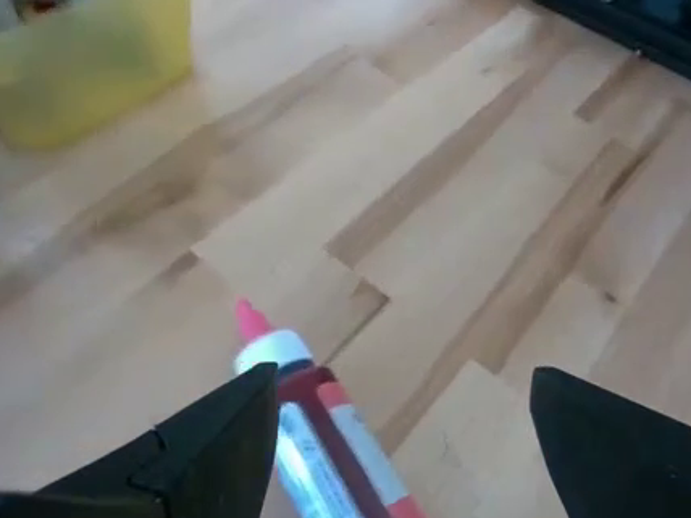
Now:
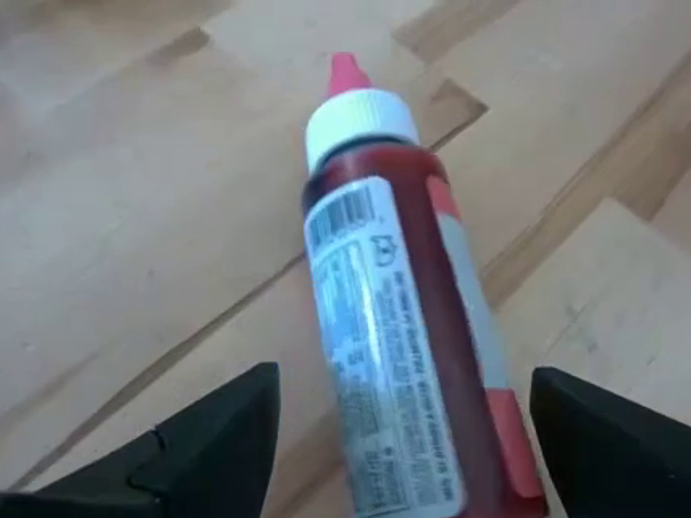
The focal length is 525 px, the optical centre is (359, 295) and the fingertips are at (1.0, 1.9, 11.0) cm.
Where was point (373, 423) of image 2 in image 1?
out of view
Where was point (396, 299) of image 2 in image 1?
[321, 475]
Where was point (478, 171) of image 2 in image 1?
[385, 346]
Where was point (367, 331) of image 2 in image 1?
[310, 496]
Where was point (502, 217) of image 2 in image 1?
[400, 379]
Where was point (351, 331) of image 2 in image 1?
[301, 497]
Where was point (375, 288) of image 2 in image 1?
[308, 471]
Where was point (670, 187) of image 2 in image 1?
[511, 348]
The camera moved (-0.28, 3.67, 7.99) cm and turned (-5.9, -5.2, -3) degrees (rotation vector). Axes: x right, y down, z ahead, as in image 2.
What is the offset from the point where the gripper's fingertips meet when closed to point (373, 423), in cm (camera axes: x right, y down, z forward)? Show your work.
In image 1: out of view, so can't triangulate
Depth by eye ≈ 9.1 cm
Right of the camera = (x − centre x) × depth / focal length = (373 − 359) × 9.1 / 525 = 0.2 cm
Down from the camera = (y − centre y) × depth / focal length = (423 − 295) × 9.1 / 525 = 2.2 cm
From the fingertips = (right, down, depth) − fingertips = (0.2, 2.2, 9.1) − (1.0, 1.9, 11.0) = (-0.8, 0.3, -1.9) cm
Between the fingers? yes
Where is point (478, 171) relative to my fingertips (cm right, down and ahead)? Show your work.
In image 1: (385, 346)
Lens distortion: small
With the camera's turn undone = (385, 346) rotated by (5.9, 5.2, 3) degrees = (432, 295)
Shift in y = 295 − 171 = 124 px
Pixels from centre = 295 − 295 = 0 px
Depth = (focal length × move down − pixels from centre × move ahead) / shift = (525 × 3.67 − 0 × 7.99) / 124 = (1926.75 − 0) / 124 = 1926.75 / 124 = 15.5 cm
Right of the camera = (x − centre x) × depth / focal length = (478 − 359) × 15.5 / 525 = 3.5 cm
Down from the camera = (y − centre y) × depth / focal length = (171 − 295) × 15.5 / 525 = -3.7 cm
From the fingertips = (right, down, depth) − fingertips = (3.5, -3.7, 15.5) − (1.0, 1.9, 11.0) = (2.5, -5.6, 4.5) cm
Between the fingers? no
